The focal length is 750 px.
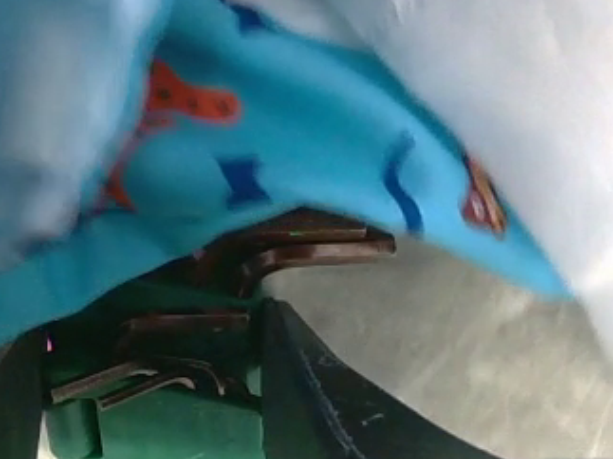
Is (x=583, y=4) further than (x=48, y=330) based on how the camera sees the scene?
No

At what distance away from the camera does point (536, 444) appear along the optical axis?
0.551ft

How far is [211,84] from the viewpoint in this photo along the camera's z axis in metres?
0.10

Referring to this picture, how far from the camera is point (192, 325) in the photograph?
0.13 meters

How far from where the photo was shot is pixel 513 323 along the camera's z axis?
6.06 inches

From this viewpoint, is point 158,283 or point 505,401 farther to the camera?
point 505,401

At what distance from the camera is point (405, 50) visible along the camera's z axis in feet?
0.31

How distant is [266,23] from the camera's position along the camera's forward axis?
0.321 ft

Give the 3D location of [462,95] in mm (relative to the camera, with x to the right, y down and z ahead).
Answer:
(19, -17, 96)

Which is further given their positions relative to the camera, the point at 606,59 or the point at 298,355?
the point at 298,355

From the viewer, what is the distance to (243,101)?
97mm

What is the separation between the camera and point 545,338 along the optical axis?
0.16 m

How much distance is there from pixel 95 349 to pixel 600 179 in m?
0.09

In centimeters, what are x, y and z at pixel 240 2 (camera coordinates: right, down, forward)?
(-0.9, -3.0, 9.7)

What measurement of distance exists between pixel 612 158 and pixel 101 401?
92mm

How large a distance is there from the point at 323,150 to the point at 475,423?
0.298 feet

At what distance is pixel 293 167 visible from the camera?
0.320ft

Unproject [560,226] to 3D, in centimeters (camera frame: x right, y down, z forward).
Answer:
(3.1, 0.0, 9.8)

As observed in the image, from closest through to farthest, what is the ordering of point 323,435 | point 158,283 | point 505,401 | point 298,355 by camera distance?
1. point 323,435
2. point 298,355
3. point 158,283
4. point 505,401

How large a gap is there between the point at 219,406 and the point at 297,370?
0.04 metres

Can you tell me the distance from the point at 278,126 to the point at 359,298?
6.2 centimetres

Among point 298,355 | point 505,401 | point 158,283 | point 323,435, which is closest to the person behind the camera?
point 323,435

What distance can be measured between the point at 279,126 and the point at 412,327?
70 millimetres
